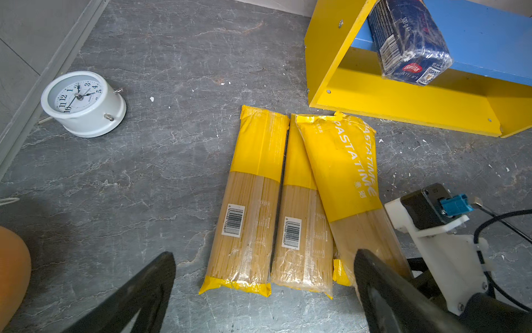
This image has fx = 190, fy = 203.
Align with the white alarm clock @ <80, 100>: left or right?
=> Left
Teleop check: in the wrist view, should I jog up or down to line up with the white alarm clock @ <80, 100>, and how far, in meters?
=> 0.037 meters up
